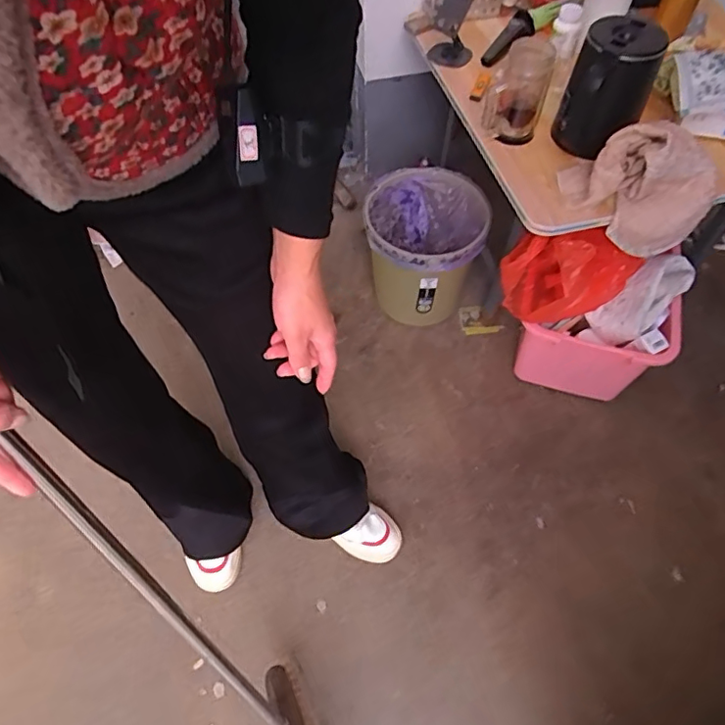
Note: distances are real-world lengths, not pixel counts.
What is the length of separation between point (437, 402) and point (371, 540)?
1.173 ft

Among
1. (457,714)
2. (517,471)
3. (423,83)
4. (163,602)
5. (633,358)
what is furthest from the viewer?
(423,83)

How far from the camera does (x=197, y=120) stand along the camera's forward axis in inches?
17.64

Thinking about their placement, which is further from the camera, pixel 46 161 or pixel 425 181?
pixel 425 181

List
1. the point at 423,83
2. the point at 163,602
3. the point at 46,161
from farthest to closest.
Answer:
1. the point at 423,83
2. the point at 163,602
3. the point at 46,161

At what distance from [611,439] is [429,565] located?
1.601ft

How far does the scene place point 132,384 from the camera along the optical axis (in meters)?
0.901

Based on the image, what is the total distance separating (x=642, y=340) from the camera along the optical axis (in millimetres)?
999

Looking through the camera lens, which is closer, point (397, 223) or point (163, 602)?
point (163, 602)

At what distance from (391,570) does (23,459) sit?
73.2 centimetres

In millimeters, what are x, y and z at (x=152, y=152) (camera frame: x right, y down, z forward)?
(-166, -166, 429)

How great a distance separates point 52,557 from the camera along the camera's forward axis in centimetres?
102.0

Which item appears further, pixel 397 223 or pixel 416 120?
pixel 416 120

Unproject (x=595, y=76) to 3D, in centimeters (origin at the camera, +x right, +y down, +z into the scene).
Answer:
(34.2, -42.0, 79.9)

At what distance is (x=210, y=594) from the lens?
958 mm

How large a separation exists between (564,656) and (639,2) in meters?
1.265

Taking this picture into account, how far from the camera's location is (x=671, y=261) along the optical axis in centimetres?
101.3

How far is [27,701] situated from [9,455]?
74.8 cm

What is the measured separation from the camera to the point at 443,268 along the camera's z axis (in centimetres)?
110.1

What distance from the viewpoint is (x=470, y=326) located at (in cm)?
128.8

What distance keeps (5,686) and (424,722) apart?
0.710 meters

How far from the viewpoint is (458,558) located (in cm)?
101.8

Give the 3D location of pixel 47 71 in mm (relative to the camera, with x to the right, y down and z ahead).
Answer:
(-125, -116, 216)
